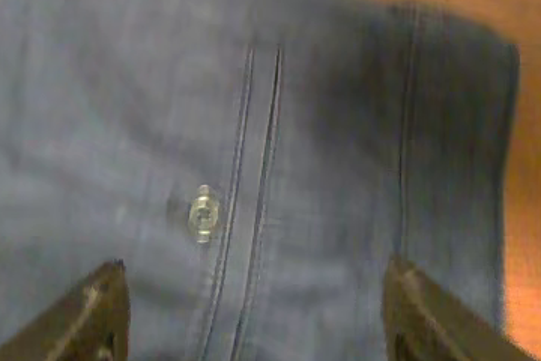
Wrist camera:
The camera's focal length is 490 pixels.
* **remaining stroke from the jaw tips to the small button:** 11cm
* **lateral move to align with the small button:** left: 2cm
